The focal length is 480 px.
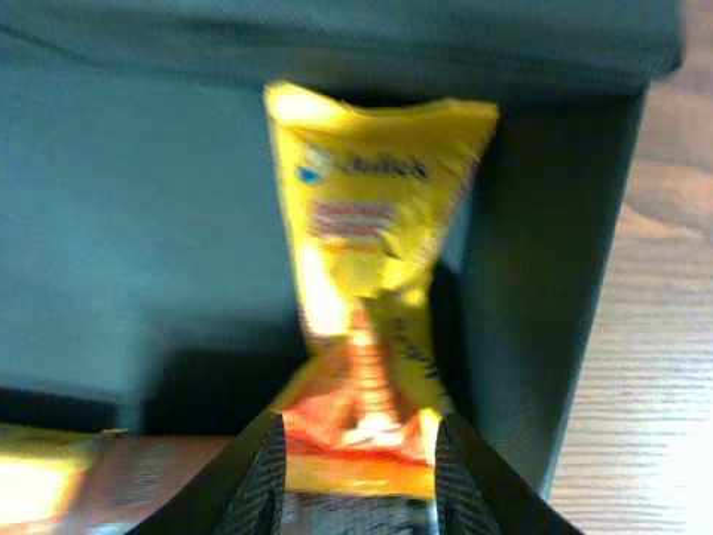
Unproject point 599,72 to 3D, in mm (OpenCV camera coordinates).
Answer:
(41, -33, 82)

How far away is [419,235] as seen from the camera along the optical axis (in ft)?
0.42

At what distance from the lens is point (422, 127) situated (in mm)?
128

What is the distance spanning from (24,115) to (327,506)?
0.14m

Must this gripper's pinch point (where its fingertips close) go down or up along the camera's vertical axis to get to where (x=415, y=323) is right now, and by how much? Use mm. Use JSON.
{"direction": "up", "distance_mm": 19}

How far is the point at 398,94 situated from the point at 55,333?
0.439 ft

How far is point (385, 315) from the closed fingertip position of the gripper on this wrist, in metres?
0.04

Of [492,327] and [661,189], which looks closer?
[492,327]

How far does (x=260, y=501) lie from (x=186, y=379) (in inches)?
4.00

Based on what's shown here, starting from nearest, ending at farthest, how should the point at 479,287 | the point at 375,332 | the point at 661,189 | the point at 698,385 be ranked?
1. the point at 375,332
2. the point at 479,287
3. the point at 661,189
4. the point at 698,385

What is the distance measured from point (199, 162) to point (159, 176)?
0.01 m

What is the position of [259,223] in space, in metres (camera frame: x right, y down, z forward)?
(-0.031, -0.014, 0.156)

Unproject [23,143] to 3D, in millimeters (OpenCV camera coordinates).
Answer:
(-100, -37, 143)

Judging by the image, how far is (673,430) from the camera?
19.7 cm

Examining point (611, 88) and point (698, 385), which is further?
point (698, 385)

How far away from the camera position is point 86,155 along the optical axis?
5.73 inches

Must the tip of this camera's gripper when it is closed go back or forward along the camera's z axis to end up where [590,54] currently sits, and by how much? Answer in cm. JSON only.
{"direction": "back", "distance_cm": 1.7}

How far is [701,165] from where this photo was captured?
0.17 metres

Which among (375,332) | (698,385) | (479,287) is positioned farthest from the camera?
(698,385)

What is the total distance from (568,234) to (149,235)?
123 millimetres

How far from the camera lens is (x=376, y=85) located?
0.393 ft

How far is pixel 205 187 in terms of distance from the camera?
0.498ft

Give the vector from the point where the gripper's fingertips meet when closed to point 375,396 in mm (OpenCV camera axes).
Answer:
(5, -2, 26)

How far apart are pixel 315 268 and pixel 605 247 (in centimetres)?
7.0

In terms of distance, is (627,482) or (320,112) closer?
(320,112)

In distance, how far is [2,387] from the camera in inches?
6.38

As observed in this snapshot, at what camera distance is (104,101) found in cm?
14.2
